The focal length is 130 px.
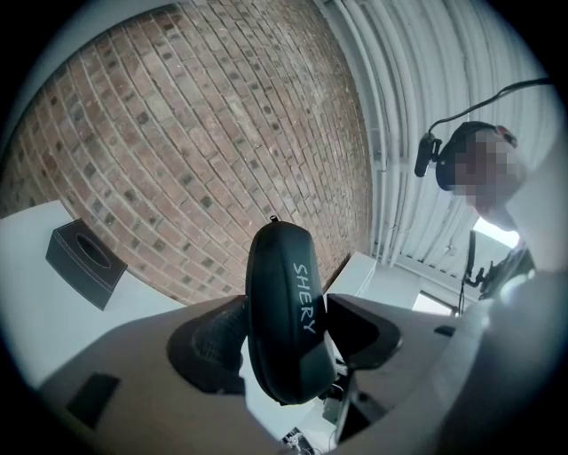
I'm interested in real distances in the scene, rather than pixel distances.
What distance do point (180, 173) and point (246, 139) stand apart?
27.3cm

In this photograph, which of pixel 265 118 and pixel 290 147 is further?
pixel 290 147

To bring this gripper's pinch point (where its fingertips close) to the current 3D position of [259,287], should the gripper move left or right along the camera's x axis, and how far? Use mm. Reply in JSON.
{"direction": "left", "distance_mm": 28}

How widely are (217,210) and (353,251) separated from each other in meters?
1.59

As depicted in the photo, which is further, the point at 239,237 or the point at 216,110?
the point at 239,237

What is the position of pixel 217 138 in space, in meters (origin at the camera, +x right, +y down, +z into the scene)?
(-0.238, -0.319, 0.391)

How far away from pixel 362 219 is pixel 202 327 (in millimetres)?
1672

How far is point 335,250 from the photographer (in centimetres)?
119.1

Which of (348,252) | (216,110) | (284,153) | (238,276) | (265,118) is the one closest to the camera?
(216,110)

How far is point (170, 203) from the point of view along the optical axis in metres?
0.37

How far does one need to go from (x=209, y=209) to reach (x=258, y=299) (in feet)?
1.52

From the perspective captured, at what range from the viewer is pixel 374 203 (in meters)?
1.52

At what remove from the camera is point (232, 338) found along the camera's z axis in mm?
80

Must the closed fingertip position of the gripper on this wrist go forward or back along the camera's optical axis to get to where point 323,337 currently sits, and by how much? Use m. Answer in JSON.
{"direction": "back", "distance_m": 0.017}

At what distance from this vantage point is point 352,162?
951mm

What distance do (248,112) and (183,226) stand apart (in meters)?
0.50

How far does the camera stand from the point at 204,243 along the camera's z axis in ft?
1.59

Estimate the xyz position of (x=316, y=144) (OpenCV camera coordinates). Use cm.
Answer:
(17.5, -47.1, 67.0)

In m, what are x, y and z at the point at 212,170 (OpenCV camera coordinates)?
(-0.259, -0.207, 0.421)

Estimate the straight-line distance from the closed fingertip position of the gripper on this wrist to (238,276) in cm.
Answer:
60.8

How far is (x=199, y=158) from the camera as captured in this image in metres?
0.38

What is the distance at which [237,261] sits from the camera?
0.60m

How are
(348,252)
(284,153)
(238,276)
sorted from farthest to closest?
(348,252)
(238,276)
(284,153)

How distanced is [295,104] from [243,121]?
0.30 m

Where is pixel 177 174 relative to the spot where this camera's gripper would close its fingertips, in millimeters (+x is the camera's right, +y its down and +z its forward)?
(-364, -230, 243)

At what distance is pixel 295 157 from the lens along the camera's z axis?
0.62m

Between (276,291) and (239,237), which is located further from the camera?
(239,237)
